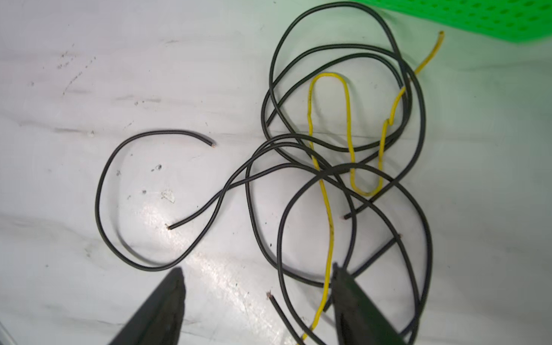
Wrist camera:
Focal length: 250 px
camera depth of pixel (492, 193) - 18.6 cm
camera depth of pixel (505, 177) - 18.5 cm
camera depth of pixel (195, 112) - 20.7 cm
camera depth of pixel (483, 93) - 18.7 cm
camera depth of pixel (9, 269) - 22.3 cm
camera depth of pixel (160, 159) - 21.0 cm
